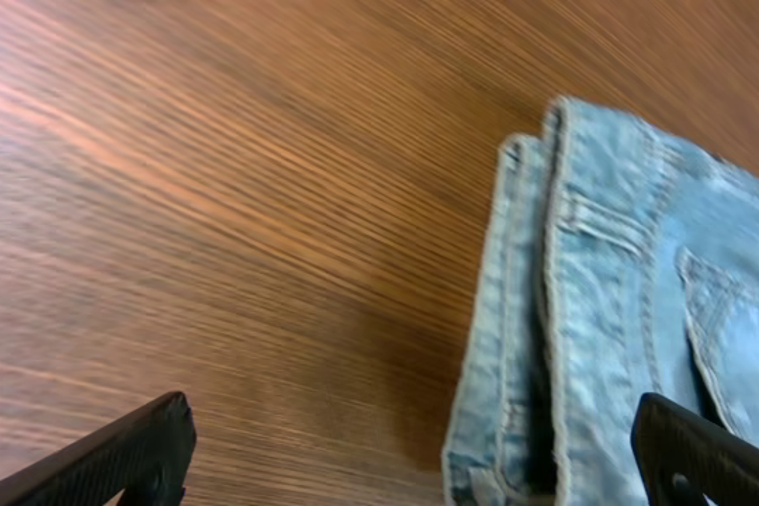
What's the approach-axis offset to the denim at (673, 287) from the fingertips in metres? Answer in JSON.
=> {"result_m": 0.126}
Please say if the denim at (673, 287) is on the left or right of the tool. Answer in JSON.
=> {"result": "right"}
